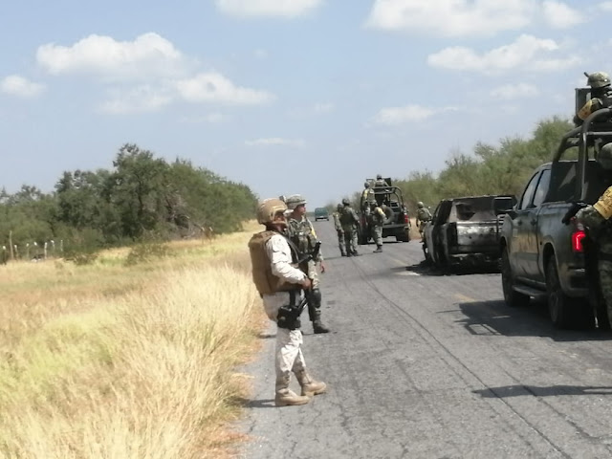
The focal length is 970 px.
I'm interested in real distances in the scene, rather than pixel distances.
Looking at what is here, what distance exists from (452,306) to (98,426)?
8.82 metres

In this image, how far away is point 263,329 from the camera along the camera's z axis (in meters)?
13.4

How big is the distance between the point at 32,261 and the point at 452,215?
33.4 meters

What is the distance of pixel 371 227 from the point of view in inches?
1361

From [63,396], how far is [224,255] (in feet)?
83.5

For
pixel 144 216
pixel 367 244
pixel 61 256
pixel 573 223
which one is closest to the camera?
pixel 573 223

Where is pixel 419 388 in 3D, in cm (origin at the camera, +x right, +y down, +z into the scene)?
(96, 135, 823)

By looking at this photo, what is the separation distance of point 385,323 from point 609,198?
575cm

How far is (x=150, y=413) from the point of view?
258 inches

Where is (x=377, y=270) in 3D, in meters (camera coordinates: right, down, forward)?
(1.73, 0.98, 23.48)

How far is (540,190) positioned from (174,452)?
772cm

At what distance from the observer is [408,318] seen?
13141mm

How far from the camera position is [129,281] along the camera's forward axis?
1051 inches

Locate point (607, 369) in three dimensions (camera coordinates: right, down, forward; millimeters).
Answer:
(2644, 1228, 8500)

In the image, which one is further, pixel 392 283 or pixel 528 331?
pixel 392 283

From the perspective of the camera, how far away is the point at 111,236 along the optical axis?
2453 inches

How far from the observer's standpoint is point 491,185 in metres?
52.6

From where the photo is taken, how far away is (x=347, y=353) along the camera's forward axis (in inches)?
416

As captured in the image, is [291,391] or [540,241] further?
[540,241]

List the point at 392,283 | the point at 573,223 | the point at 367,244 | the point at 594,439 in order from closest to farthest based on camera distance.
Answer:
1. the point at 594,439
2. the point at 573,223
3. the point at 392,283
4. the point at 367,244

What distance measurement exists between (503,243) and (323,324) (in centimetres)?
307

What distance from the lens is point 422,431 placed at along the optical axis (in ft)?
22.1

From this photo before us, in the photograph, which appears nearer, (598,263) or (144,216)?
(598,263)
